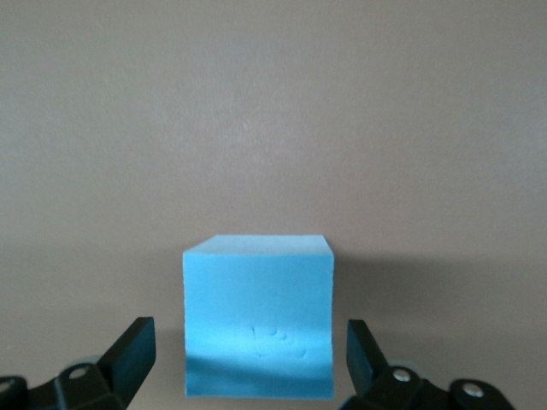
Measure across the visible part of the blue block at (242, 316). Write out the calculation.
Real size ≈ 5.7 cm
Opposite edges: (185, 316), (331, 316)
Size in pixels = 331 − 185 = 146 px
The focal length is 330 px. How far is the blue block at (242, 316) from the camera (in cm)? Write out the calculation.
Depth = focal length × real size ÷ size in pixels = 330 × 5.7 ÷ 146 = 12.9 cm
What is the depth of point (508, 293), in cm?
18.1
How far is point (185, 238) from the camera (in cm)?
19.1
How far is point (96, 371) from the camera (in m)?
0.107
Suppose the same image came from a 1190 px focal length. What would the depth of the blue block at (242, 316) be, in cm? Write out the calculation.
Depth = focal length × real size ÷ size in pixels = 1190 × 5.7 ÷ 146 = 46.5 cm
